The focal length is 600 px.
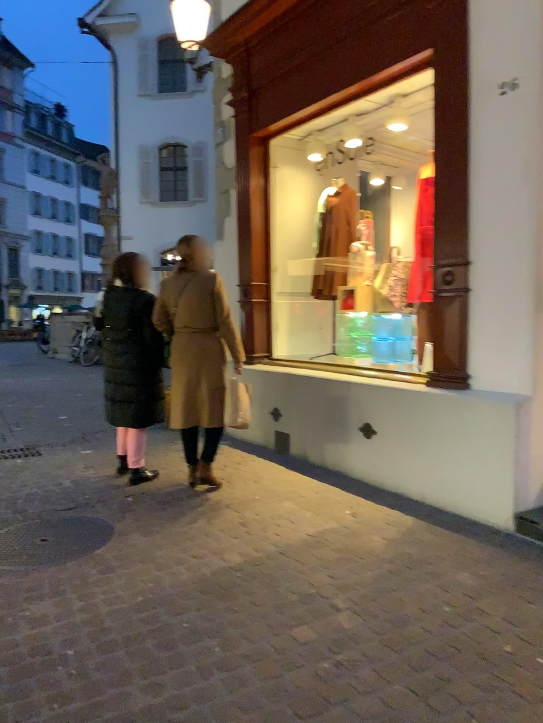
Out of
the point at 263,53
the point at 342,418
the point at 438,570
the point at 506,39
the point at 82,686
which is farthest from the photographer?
the point at 263,53

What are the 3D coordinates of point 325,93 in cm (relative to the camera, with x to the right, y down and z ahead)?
(40, -191, 439)

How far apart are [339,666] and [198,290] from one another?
246cm

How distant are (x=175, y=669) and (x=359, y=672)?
62 cm

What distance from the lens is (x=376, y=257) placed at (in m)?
4.86

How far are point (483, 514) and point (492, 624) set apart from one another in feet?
3.44

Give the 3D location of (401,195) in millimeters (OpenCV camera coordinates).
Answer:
(987, -1194, 4516)

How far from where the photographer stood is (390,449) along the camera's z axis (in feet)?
12.6

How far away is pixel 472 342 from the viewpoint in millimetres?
3426

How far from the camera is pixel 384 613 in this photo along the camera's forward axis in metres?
2.36

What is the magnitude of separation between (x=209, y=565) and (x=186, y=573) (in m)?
0.13

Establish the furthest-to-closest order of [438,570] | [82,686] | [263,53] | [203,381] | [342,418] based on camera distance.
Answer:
[263,53] > [342,418] > [203,381] > [438,570] > [82,686]

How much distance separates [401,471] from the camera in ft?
12.3

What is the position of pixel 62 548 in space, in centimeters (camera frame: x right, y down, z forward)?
(-108, 101, 312)

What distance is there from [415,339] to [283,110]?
84.4 inches

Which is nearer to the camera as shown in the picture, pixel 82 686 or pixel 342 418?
pixel 82 686

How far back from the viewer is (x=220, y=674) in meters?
2.03

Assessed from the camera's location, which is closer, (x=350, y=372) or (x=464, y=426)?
(x=464, y=426)

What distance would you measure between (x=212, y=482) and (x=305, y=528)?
0.93 meters

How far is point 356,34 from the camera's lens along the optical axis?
4.08 meters

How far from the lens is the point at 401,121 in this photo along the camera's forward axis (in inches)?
171

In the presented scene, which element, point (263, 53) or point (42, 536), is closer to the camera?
point (42, 536)

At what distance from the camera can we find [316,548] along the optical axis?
2992 millimetres
